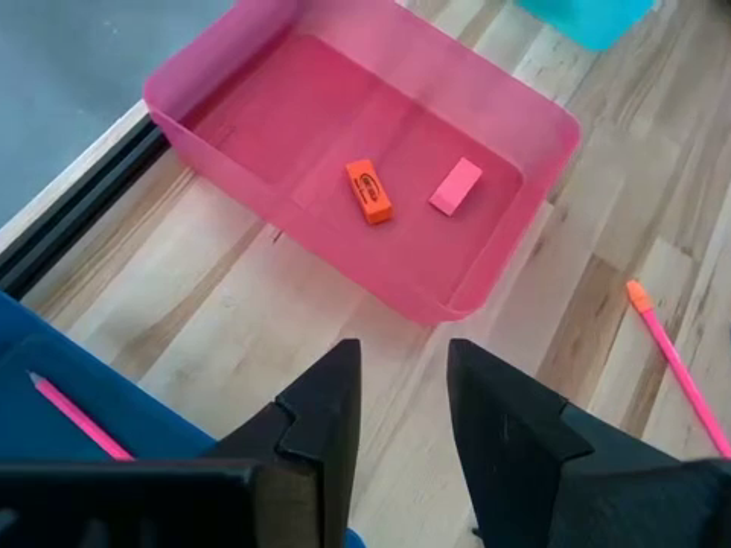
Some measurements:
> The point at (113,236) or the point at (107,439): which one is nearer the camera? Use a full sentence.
In this photo, of the point at (113,236) and the point at (107,439), the one closer to the camera is the point at (107,439).
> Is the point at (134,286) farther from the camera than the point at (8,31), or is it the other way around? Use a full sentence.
From the camera's viewpoint, the farther of the point at (134,286) and the point at (8,31) is the point at (8,31).
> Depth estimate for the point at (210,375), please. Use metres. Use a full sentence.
Measured from the camera, the point at (210,375) is 0.319 m away.
